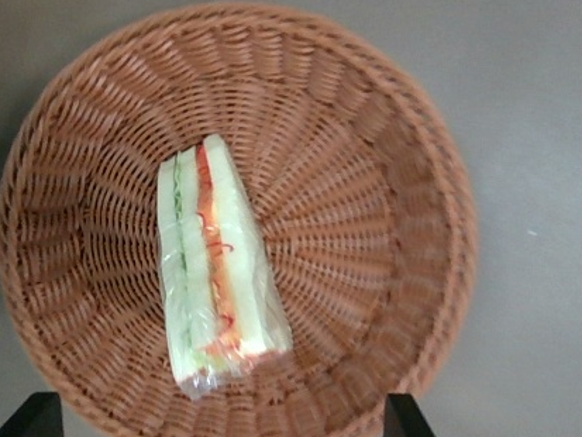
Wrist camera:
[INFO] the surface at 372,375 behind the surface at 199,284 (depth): 7 cm.
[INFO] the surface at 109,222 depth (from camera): 37 cm.
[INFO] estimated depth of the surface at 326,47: 31 cm.
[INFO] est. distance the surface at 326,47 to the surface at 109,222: 18 cm.
